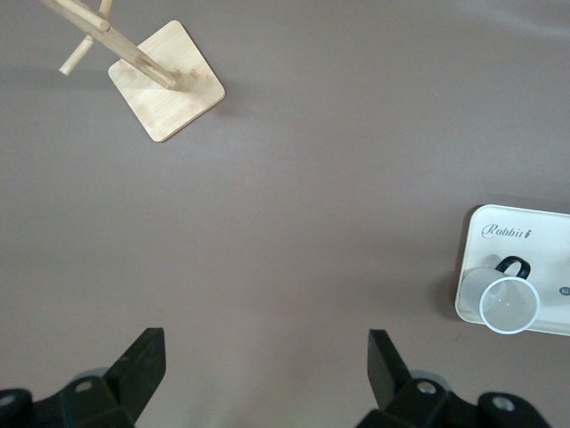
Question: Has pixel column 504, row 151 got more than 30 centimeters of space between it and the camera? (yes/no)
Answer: Yes

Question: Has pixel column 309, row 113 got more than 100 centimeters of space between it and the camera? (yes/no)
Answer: No

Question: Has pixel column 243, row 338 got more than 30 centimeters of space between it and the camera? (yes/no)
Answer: Yes

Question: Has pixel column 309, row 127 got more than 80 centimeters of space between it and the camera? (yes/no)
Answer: No

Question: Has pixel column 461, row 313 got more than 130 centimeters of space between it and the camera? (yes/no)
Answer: No

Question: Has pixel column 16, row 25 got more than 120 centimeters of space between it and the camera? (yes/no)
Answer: No

